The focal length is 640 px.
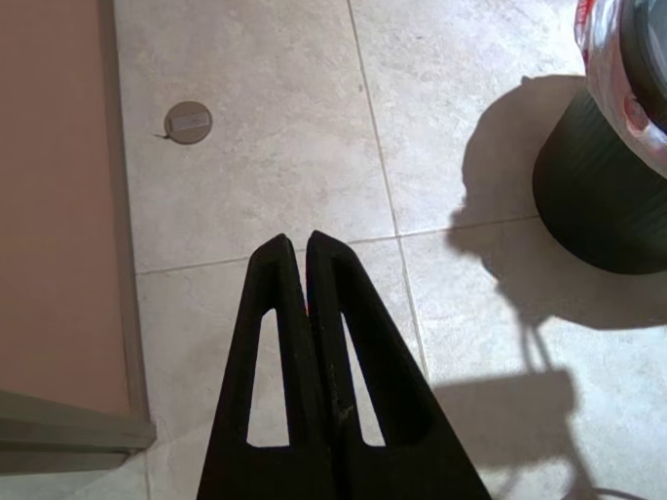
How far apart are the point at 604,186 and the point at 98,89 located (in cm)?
51.2

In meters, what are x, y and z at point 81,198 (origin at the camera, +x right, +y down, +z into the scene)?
(-0.219, -0.045, 0.525)

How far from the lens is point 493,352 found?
70.1 centimetres

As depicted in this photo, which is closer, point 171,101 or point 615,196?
point 615,196

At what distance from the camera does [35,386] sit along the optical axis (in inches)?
13.90

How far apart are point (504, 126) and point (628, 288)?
0.760 feet

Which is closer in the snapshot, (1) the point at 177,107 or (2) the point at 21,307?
(2) the point at 21,307

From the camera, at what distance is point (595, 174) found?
618 millimetres

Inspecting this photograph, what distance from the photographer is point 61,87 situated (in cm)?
51.7

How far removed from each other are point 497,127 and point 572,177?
0.16 m

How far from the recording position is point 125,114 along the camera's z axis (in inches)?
30.39

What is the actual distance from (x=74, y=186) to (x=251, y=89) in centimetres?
34.4

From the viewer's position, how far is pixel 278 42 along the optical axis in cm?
82.7

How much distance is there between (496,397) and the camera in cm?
68.5

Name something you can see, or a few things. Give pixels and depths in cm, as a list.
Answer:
- floor tiles [244,70]: 80.8 cm

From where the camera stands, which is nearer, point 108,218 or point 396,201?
point 108,218

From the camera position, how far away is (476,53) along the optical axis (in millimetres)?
839

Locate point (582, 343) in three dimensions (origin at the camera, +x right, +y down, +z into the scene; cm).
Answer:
(25.8, 10.1, 71.0)
